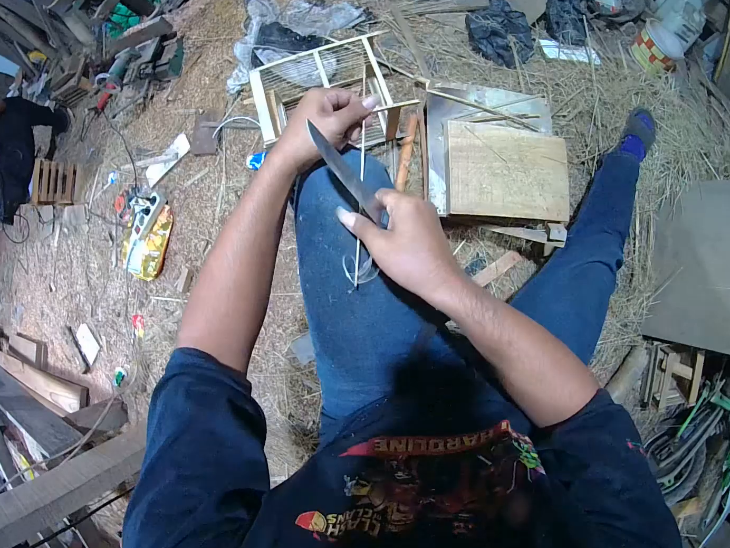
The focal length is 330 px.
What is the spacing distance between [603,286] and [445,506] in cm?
51.4

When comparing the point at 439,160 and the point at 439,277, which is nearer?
the point at 439,277

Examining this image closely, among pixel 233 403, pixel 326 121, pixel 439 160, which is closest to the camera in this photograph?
pixel 233 403

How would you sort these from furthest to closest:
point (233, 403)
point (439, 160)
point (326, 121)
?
1. point (439, 160)
2. point (326, 121)
3. point (233, 403)

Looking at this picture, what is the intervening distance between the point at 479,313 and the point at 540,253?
62.8 cm

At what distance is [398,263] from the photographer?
30.5 cm

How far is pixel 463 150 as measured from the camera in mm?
596

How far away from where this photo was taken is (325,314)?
15.92 inches

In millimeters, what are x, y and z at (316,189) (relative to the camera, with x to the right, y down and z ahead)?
(-55, -97, 362)

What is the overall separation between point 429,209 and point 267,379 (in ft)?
2.627

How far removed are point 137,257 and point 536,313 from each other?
1228 mm

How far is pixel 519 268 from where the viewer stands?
0.795 m

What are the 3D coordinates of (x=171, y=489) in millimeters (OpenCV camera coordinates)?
(-147, 168, 177)

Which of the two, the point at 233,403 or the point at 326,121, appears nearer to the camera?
the point at 233,403

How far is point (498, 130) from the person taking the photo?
1.949 ft

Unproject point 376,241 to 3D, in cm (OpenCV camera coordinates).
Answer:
(1.1, -3.2, 31.5)

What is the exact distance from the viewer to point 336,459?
31.5 cm

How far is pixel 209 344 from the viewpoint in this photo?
0.986ft

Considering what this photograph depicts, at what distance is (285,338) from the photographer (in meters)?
0.911

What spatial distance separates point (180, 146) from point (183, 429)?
1.021 m

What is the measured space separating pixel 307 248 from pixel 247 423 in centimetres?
21.3

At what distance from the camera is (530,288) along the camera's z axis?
56.7cm
